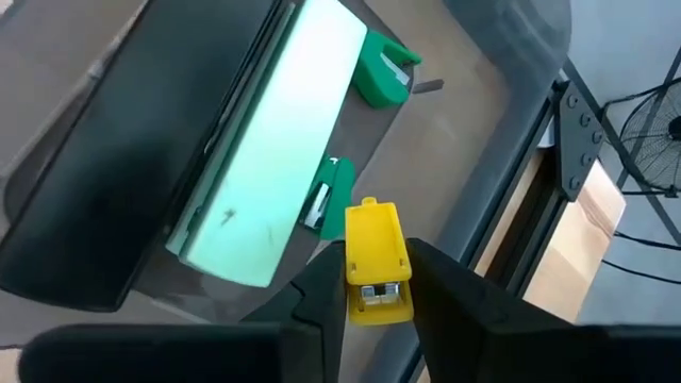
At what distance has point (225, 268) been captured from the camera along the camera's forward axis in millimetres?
102

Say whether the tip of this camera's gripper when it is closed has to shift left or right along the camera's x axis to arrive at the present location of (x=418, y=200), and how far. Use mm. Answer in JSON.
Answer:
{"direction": "right", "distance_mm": 35}

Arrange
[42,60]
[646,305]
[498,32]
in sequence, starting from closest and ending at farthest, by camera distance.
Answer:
[42,60] < [498,32] < [646,305]

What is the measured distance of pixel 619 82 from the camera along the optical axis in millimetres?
1832

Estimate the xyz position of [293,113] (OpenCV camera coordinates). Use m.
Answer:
(-0.017, -0.027, 0.116)

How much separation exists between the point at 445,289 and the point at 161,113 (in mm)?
85

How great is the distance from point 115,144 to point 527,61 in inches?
8.88

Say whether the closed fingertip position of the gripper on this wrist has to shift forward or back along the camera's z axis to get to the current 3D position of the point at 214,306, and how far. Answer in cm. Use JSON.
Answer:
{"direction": "forward", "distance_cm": 5.0}

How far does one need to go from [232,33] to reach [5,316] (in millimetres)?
133

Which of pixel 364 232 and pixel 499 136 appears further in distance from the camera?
pixel 499 136

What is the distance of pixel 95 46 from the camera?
130 millimetres

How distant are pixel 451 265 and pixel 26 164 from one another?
0.15 metres

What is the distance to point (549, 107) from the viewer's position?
0.22 meters

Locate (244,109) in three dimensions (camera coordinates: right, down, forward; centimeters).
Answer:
(-3.2, -2.8, 11.4)

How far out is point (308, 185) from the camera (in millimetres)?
117

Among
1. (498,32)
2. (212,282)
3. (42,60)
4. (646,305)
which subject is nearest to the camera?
(42,60)

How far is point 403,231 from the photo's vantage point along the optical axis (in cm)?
20.2

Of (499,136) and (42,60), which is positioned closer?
(42,60)

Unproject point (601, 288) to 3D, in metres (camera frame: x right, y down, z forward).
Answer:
(1.355, 0.496, 1.779)

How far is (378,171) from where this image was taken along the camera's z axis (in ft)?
0.62

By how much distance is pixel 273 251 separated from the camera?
0.11 m

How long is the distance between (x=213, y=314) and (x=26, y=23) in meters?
0.13

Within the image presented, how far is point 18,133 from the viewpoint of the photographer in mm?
123

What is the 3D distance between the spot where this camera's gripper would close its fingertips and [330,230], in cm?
5.0

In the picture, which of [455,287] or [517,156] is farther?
[517,156]

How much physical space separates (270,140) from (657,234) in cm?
272.5

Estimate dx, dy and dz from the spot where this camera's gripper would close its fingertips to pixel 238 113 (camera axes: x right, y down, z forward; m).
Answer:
(-0.044, -0.045, 0.004)
